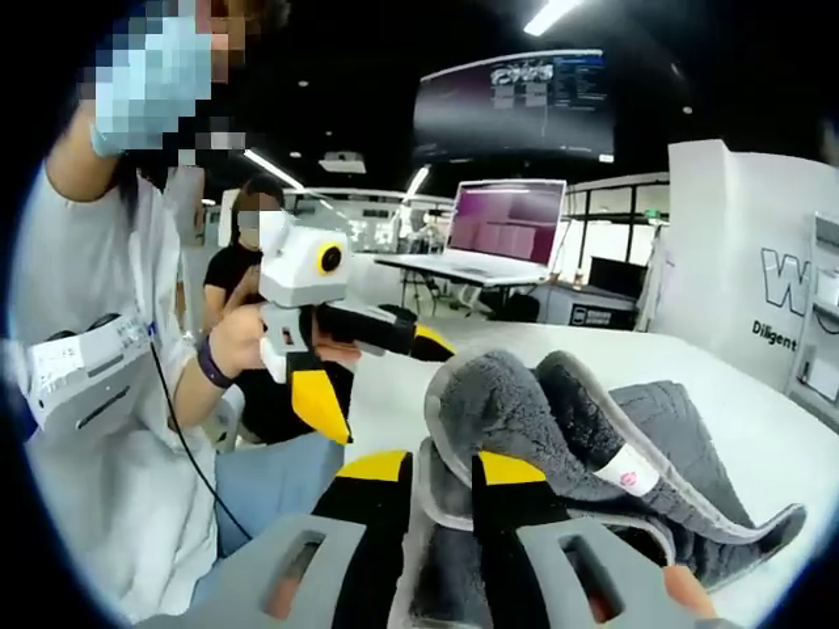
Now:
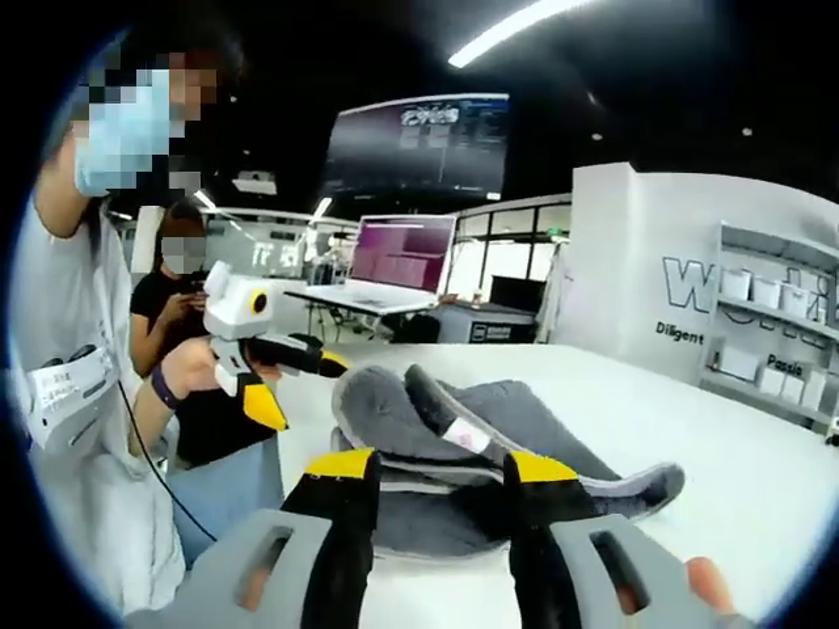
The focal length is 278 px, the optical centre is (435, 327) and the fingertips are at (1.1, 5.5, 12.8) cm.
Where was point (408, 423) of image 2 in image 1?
[541, 445]
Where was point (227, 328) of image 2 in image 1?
[284, 291]
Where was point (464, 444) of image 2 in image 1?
[624, 485]
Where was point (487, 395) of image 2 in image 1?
[650, 404]
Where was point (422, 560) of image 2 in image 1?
out of view
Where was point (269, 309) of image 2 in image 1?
[345, 271]
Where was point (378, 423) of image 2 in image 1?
[493, 442]
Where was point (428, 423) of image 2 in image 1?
[572, 447]
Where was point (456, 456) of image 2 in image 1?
[601, 496]
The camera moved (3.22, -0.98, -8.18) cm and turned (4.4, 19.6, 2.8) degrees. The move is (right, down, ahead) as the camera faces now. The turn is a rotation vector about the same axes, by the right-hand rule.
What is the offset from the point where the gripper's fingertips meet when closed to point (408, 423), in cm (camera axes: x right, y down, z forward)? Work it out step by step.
Same point in image 1: (541, 445)
Lens distortion: too large to triangulate
Estimated depth ≈ 20.7 cm
Right of the camera ≈ -2.1 cm
Down from the camera ≈ 7.5 cm
From the fingertips = (right, down, depth) - fingertips = (-2.1, 7.5, 20.7) - (1.1, 5.5, 12.8) = (-3.2, 2.0, 7.9) cm
Is that point where the fingertips would close? no
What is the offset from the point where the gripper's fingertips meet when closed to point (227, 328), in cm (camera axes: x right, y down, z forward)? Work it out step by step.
Same point in image 1: (284, 291)
Lens distortion: too large to triangulate
Estimated depth ≈ 22.6 cm
Right of the camera ≈ -21.4 cm
Down from the camera ≈ 0.0 cm
From the fingertips = (right, down, depth) - fingertips = (-21.4, 0.0, 22.6) - (1.1, 5.5, 12.8) = (-22.5, -5.5, 9.8) cm
Is that point where the fingertips would close? no
